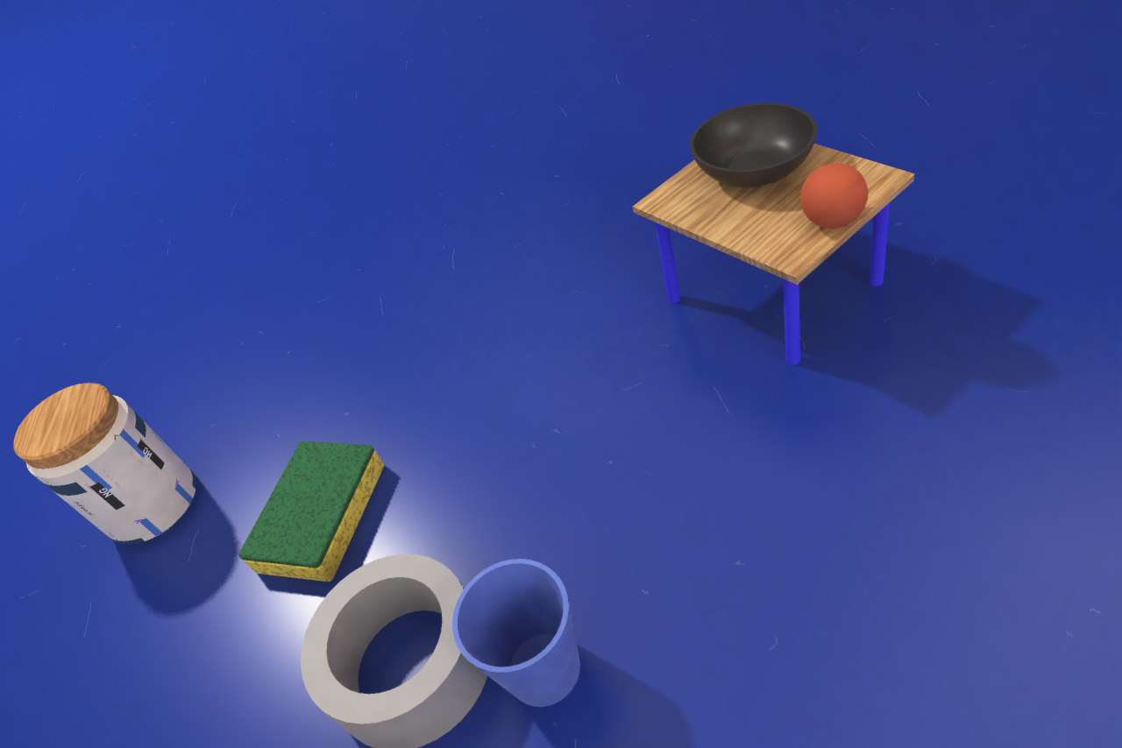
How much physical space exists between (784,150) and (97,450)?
1.894 ft

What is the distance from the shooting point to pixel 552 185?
878mm

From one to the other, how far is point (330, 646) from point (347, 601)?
2.9cm

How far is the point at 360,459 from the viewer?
623mm

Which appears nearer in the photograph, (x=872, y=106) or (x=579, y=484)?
(x=579, y=484)

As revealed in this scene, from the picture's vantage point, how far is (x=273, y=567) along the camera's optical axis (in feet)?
1.92

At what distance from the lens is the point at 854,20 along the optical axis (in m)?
0.97

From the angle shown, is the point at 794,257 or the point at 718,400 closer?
the point at 794,257

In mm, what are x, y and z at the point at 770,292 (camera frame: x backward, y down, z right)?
(-683, -71, 183)

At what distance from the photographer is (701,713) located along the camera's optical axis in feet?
1.51

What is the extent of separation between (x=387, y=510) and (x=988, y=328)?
1.595 feet

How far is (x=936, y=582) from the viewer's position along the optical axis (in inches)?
18.89

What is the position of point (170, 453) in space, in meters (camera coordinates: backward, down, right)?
(-0.654, 0.066, -0.326)

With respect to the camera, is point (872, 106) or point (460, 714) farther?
point (872, 106)

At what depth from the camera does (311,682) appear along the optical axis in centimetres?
47.7

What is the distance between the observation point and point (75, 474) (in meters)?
0.58

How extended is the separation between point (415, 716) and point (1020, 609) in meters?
0.36
